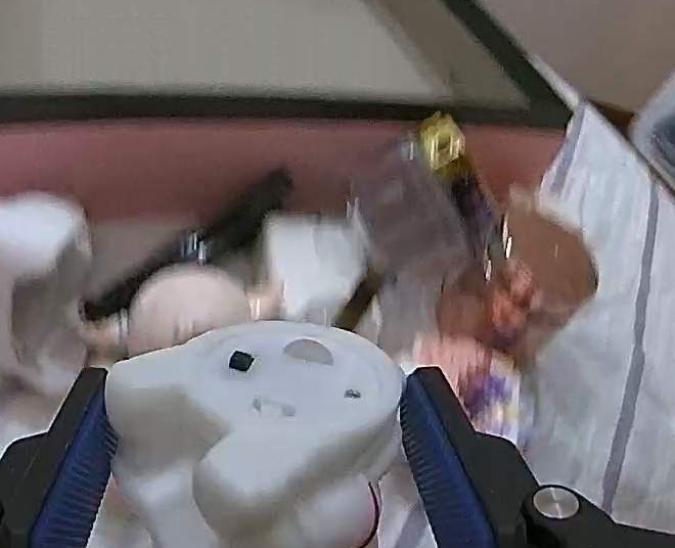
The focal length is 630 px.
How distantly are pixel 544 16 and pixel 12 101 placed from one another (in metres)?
1.86

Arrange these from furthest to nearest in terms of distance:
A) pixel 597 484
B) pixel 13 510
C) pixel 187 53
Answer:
pixel 187 53 → pixel 597 484 → pixel 13 510

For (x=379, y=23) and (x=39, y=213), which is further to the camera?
(x=379, y=23)

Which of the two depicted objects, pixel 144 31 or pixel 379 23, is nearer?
pixel 144 31

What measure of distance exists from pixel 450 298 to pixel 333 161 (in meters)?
0.07

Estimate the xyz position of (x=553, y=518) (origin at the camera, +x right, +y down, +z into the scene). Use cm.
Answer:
(3.0, 3.3, 7.7)

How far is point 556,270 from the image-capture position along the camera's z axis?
21.5 cm

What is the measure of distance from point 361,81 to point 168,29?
108mm

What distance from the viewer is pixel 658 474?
23.1cm

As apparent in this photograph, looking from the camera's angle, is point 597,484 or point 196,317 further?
point 597,484

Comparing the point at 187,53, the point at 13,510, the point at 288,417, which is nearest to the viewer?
the point at 13,510

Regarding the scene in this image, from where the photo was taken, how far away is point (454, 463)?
0.09 metres

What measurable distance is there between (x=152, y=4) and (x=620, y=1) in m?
1.86

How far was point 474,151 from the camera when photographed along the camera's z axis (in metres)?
0.26

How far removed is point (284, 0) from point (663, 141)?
0.27 meters

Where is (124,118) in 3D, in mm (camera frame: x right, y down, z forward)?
(-67, -49, 186)

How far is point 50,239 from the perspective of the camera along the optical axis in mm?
151

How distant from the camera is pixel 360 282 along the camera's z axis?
21.9cm

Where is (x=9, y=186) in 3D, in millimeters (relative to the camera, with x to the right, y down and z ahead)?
(-108, -28, 187)

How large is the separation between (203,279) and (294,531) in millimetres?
105

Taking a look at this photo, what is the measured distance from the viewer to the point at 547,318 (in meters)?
0.21

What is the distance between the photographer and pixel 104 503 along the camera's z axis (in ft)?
0.52

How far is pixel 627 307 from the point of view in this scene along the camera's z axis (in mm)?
292
